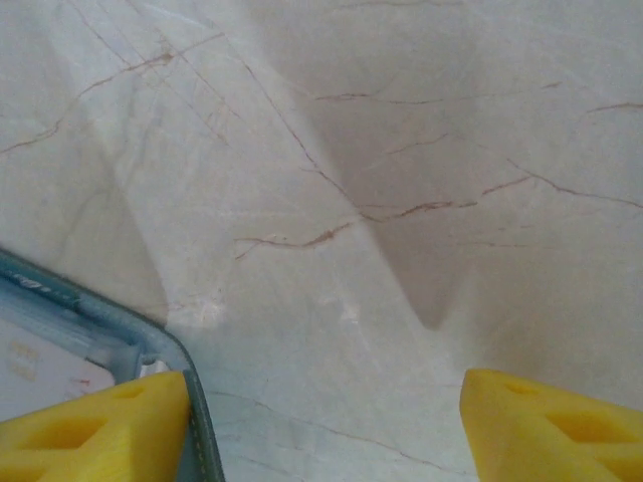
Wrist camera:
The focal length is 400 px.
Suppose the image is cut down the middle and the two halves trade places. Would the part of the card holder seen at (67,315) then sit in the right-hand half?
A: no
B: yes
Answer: B
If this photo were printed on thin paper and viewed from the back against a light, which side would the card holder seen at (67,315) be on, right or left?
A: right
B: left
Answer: A
